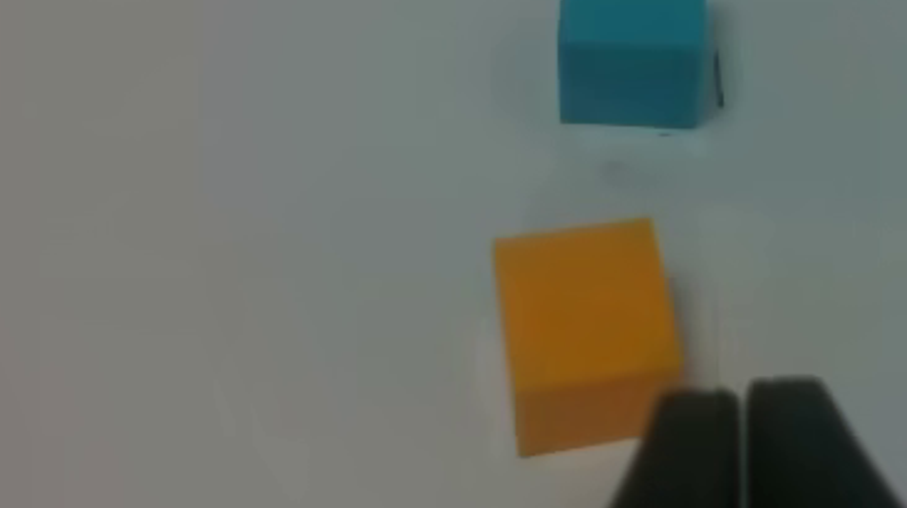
Q1. I need the distance from the fingertips to the plain orange cube at (583, 291).
A1. About 25 cm.

Q2. If the hand keeps moving straight where it points, how far until the fingertips are level with the blue cube at (633, 16)?
A2. About 29 cm.

Q3. Does the direction the gripper faces take it within 5 cm of the blue cube at (633, 16)?
A3. No.

